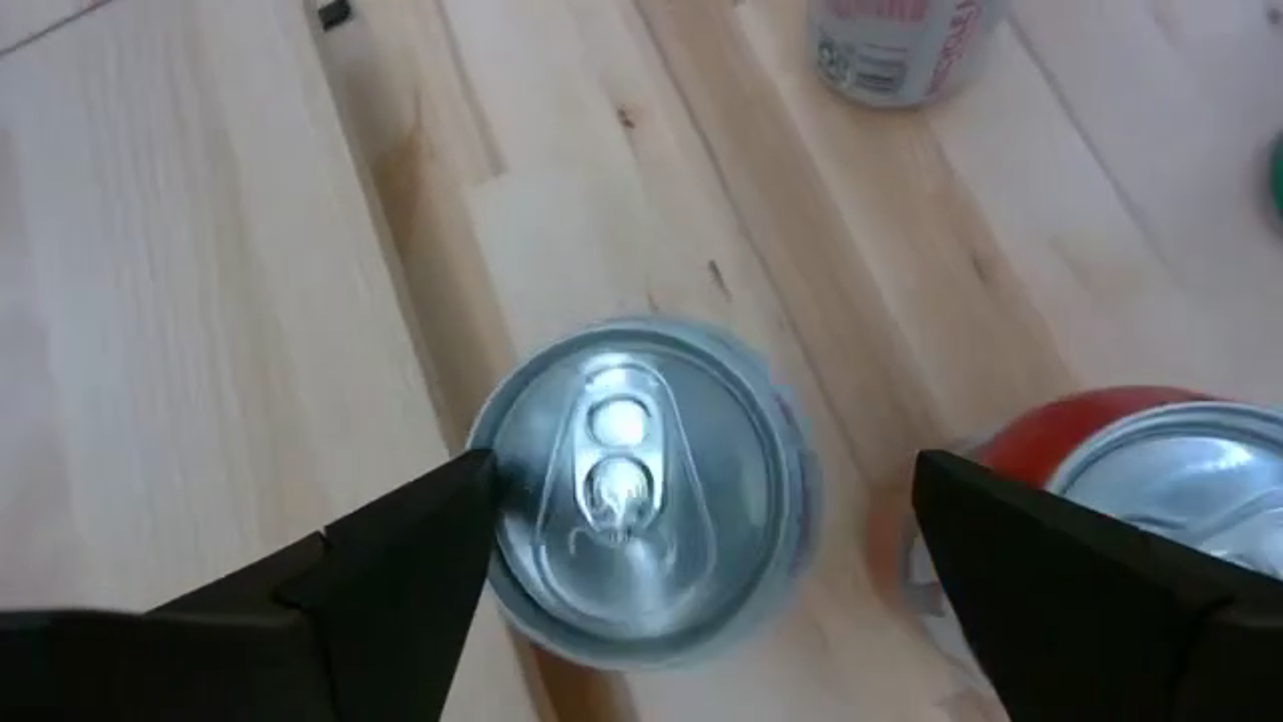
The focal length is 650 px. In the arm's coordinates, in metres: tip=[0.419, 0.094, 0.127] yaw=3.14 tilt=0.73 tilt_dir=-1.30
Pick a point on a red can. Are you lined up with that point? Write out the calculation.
Red can: at (1163, 472)
Where the gripper would land if it went straight down: (707, 482)
Offset right in the image ≈ 0.067 m
Offset up in the image ≈ -0.002 m
Image right, in the arm's axes = (cos(yaw), sin(yaw)) = (cos(3.14), sin(3.14)) = (-1.000, 0.002)
Image up, in the arm's axes = (-sin(yaw), cos(yaw)) = (-0.002, -1.000)
Move = offset right × image right + offset up × image up = 0.067 × (-1.000, 0.002) + (-0.002) × (-0.002, -1.000) = (-0.067, 0.002) m
Target = tip + move = (0.419, 0.094) + (-0.067, 0.002) = (0.352, 0.096) m
Length of the move = √((-0.067)² + 0.002²) = 0.067 m
Lined up (within 0.02 m)? 0.067 ≥ 0.02, so no
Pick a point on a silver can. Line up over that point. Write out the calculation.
Silver can: at (632, 492)
Where the gripper would land if it went straight down: (707, 482)
Offset right in the image ≈ -0.012 m
Offset up in the image ≈ -0.001 m
Image right, in the arm's axes = (cos(yaw), sin(yaw)) = (cos(3.14), sin(3.14)) = (-1.000, 0.002)
Image up, in the arm's axes = (-sin(yaw), cos(yaw)) = (-0.002, -1.000)
Move = offset right × image right + offset up × image up = -0.012 × (-1.000, 0.002) + (-0.001) × (-0.002, -1.000) = (0.012, 0.001) m
Target = tip + move = (0.419, 0.094) + (0.012, 0.001) = (0.431, 0.095) m
Length of the move = √(0.012² + 0.001²) = 0.012 m
Already lined up (within 0.02 m)? 0.012 < 0.02, so yes
